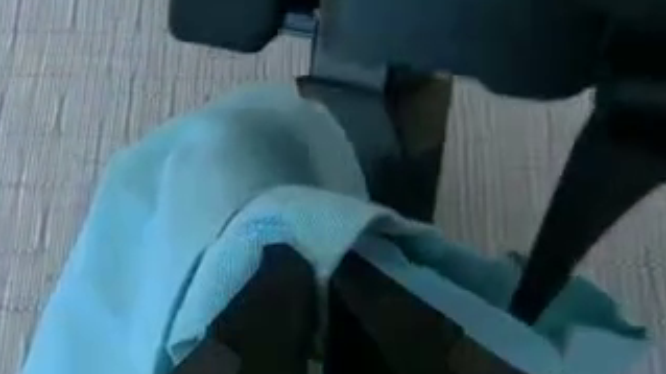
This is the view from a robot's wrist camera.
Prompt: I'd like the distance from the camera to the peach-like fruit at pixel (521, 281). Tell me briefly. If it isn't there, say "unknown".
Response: unknown

Prompt: Tell me the distance from the viewpoint to the napkin at pixel (312, 239). Tell me briefly. If it isn't there, say "unknown".
Response: I'd estimate 4.0 inches.

Prompt: the depth at point (508, 59)? Tell me briefly.
Response: The depth is 4.7 inches.

